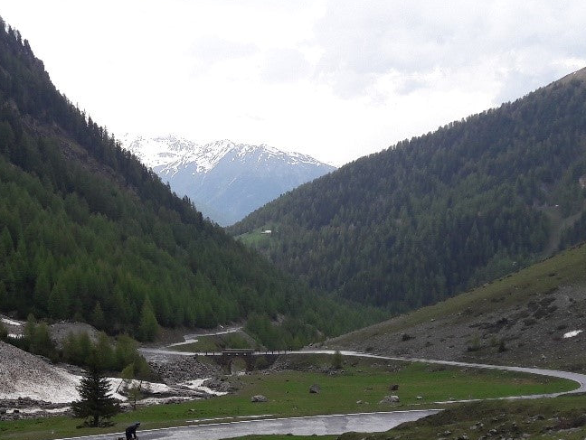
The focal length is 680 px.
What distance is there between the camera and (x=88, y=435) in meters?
50.6

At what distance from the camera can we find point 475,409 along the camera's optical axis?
151 feet

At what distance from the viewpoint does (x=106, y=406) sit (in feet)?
181

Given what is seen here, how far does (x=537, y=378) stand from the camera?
8122 cm

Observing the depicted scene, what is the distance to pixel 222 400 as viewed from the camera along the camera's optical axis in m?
74.9

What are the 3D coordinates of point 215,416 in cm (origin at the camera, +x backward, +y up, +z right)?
(-5996, -1795, -704)

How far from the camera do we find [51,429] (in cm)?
5366

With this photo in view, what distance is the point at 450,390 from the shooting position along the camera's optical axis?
7738 cm

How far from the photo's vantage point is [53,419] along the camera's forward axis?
197ft

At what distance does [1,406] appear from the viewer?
66.1m

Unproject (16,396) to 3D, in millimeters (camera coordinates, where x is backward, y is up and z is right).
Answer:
(-72575, -20088, -31371)

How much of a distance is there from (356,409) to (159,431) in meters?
21.0

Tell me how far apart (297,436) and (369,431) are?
25.2 ft

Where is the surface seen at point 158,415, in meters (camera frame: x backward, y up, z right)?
(-62.13, -18.61, -12.74)
